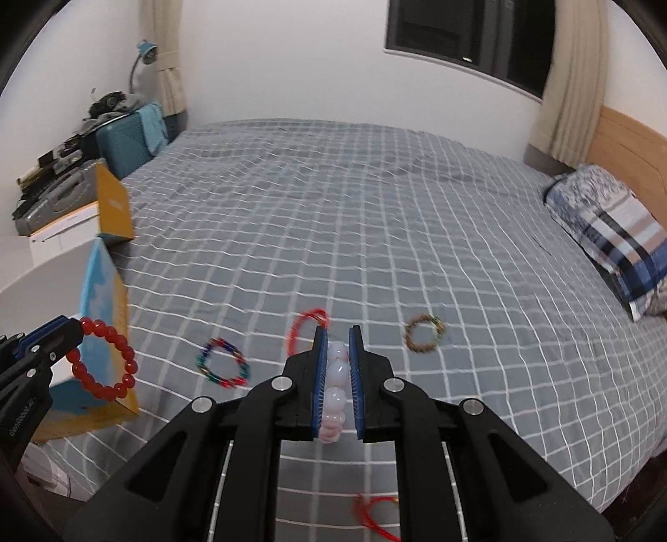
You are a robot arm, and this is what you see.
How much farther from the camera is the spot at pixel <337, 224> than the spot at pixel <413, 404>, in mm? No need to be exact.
460 millimetres.
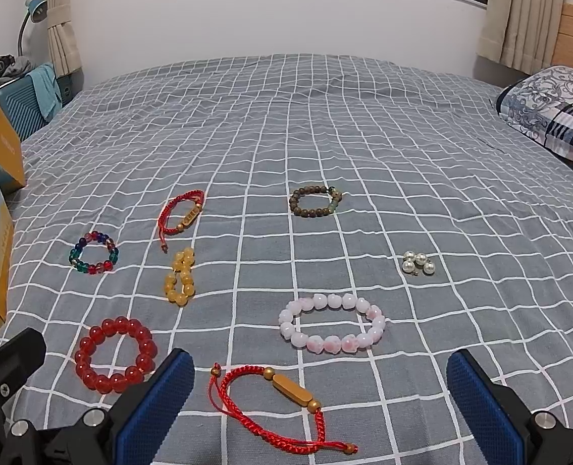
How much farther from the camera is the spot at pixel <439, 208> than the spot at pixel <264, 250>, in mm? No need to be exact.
59 millimetres.
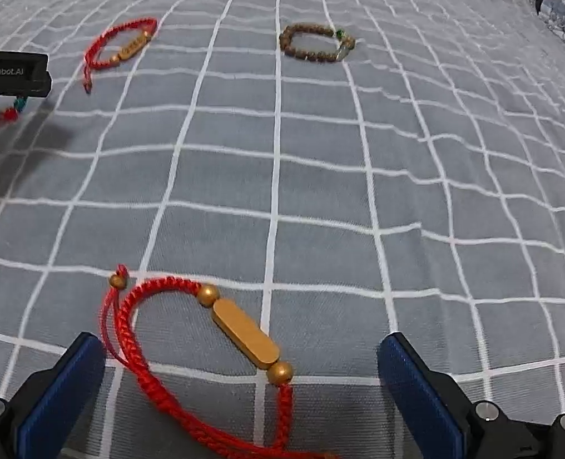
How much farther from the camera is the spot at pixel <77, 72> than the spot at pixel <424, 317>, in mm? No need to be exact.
72 millimetres.
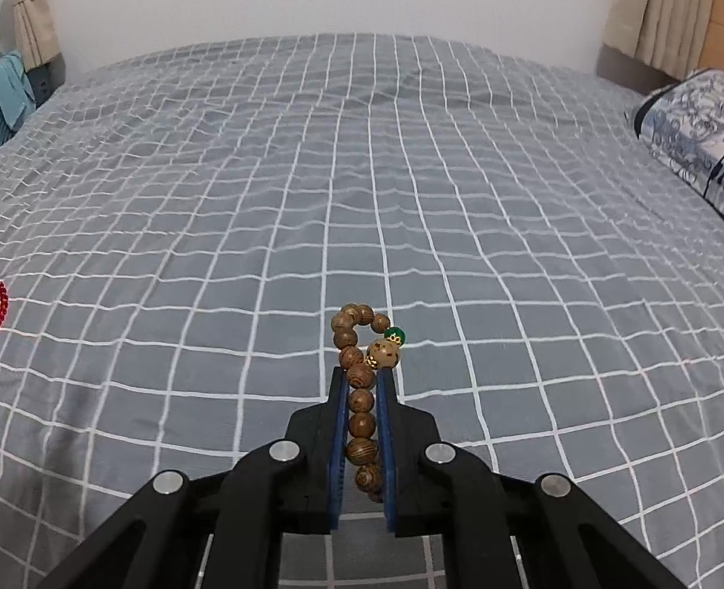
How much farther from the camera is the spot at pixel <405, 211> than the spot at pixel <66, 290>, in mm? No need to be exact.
114 millimetres.
